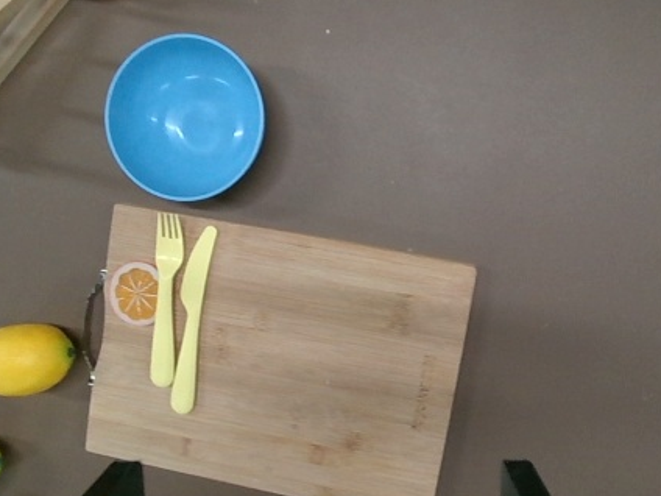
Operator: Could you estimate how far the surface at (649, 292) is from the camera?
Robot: 50.7 centimeters
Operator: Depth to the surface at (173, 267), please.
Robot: 55.1 centimeters
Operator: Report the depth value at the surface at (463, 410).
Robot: 54.0 centimeters
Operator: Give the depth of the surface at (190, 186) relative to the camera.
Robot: 53.2 centimeters
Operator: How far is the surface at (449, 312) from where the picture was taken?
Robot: 52.0 centimeters
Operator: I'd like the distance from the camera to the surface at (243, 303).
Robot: 55.0 centimeters
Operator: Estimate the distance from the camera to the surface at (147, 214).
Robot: 55.6 centimeters
